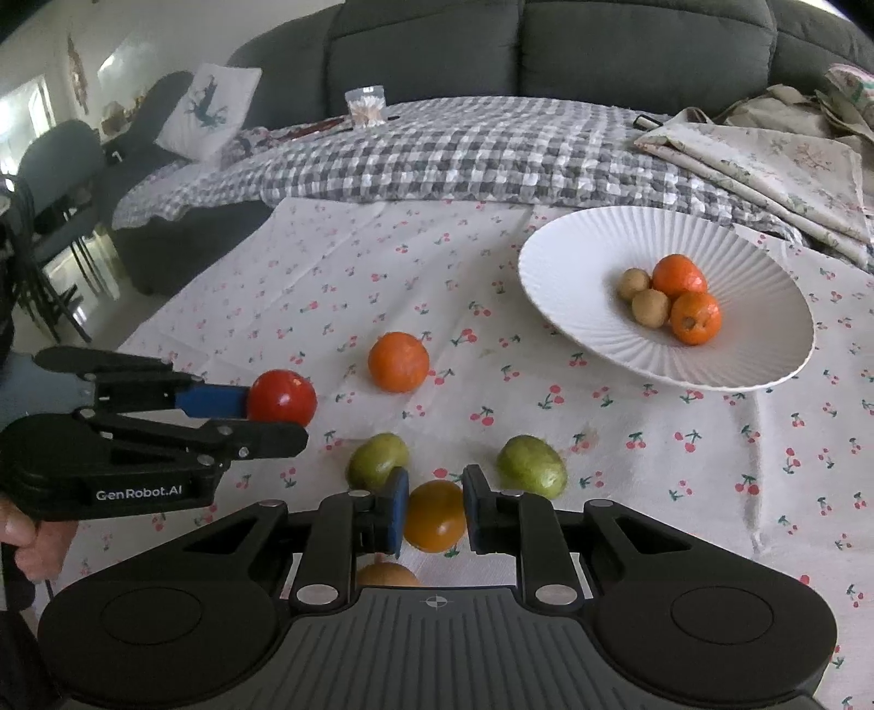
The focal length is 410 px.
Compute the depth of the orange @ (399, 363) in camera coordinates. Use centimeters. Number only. 23.8
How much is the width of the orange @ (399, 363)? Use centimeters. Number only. 3.7
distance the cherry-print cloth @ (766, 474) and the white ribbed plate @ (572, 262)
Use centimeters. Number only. 19.8
